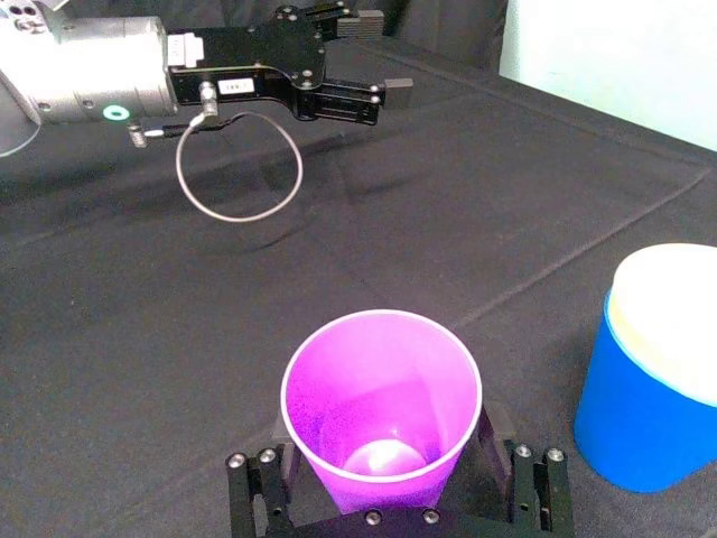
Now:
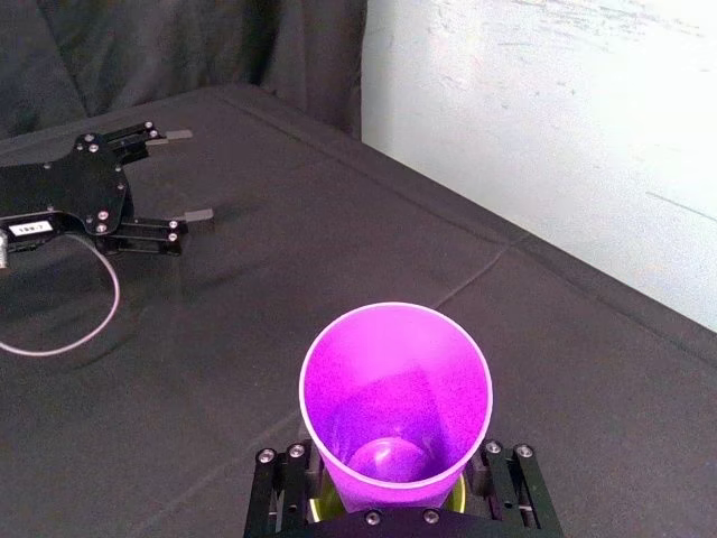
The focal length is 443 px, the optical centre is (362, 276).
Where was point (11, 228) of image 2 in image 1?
[219, 83]
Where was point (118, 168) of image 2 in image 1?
[317, 35]
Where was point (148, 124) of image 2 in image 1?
[339, 4]
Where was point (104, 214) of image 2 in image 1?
[308, 73]
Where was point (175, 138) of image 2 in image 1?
[366, 16]
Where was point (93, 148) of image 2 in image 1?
[292, 17]
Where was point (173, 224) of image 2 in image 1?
[374, 88]
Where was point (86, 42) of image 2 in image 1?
out of view
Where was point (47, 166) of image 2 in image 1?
[251, 29]
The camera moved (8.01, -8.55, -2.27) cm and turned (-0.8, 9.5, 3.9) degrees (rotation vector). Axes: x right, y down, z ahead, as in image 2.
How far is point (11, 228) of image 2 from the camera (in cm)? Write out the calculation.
In image 1: (219, 83)
Lens distortion: small
Without the rotation = (219, 83) rotated by (0.8, -9.5, -3.9) degrees = (117, 74)
Parallax in y = 74 - 228 = -154 px
Pixels from centre = 74 - 276 = -202 px
Depth = (focal length * move down - pixels from centre * move ahead) / parallax = (443 * (-8.55) - (-202) * (-2.27)) / (-154) = (-3787.65 - 458.54) / (-154) = -4246.19 / (-154) = 27.6 cm
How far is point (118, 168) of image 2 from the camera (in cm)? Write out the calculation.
In image 1: (317, 35)
Lens distortion: small
Without the rotation = (317, 35) rotated by (0.8, -9.5, -3.9) degrees = (223, 25)
Parallax in y = 25 - 168 = -143 px
Pixels from centre = 25 - 276 = -251 px
Depth = (focal length * move down - pixels from centre * move ahead) / parallax = (443 * (-8.55) - (-251) * (-2.27)) / (-143) = (-3787.65 - 569.77) / (-143) = -4357.42 / (-143) = 30.5 cm
